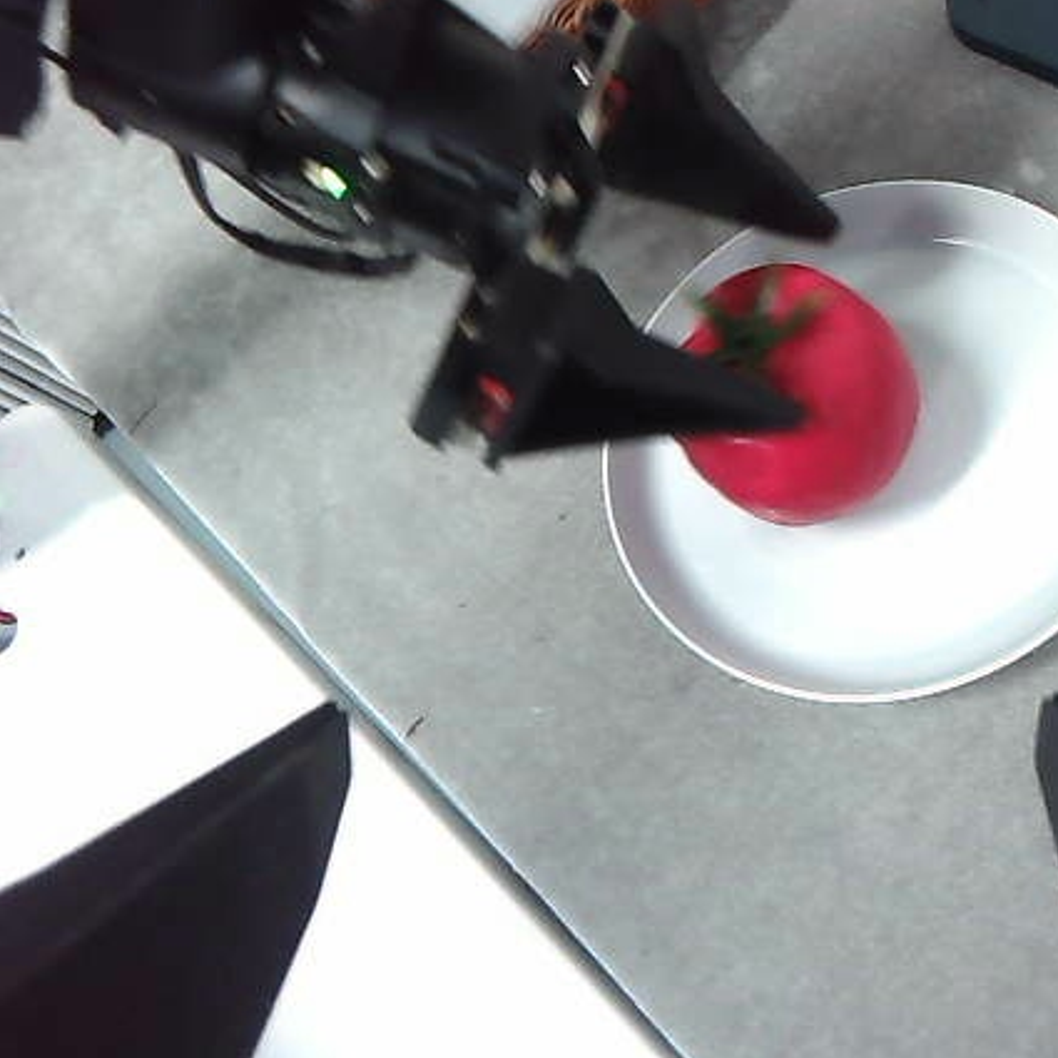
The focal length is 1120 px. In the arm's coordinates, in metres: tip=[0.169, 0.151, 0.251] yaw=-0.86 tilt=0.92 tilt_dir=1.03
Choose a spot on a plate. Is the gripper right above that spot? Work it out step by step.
Plate: pixel (1026, 494)
Going straight down, the gripper lands at: (1013, 935)
Gap right in the picture ≈ 0.022 m
Gap up in the picture ≈ 0.127 m
Picture right, in the arm's axes = (cos(yaw), sin(yaw)) = (cos(-0.86), sin(-0.86)) = (0.652, -0.758)
Picture up, in the arm's axes = (-sin(yaw), cos(yaw)) = (0.758, 0.652)
Move = gap right × picture right + gap up × picture up = 0.022 × (0.652, -0.758) + 0.127 × (0.758, 0.652) = (0.111, 0.066) m
New position = tip + move = (0.169, 0.151) + (0.111, 0.066) = (0.280, 0.217) m
Distance to move = √(0.111² + 0.066²) = 0.129 m
Lined up (within 0.02 m)? 0.129 ≥ 0.02, so no
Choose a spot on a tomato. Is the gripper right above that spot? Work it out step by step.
Tomato: pixel (837, 407)
Going straight down, the gripper lands at: (1013, 935)
Gap right in the picture ≈ -0.022 m
Gap up in the picture ≈ 0.137 m
Picture right, in the arm's axes = (cos(yaw), sin(yaw)) = (cos(-0.86), sin(-0.86)) = (0.652, -0.758)
Picture up, in the arm's axes = (-sin(yaw), cos(yaw)) = (0.758, 0.652)
Move = gap right × picture right + gap up × picture up = -0.022 × (0.652, -0.758) + 0.137 × (0.758, 0.652) = (0.090, 0.106) m
New position = tip + move = (0.169, 0.151) + (0.090, 0.106) = (0.259, 0.257) m
Distance to move = √(0.090² + 0.106²) = 0.139 m
Lined up (within 0.02 m)? 0.139 ≥ 0.02, so no
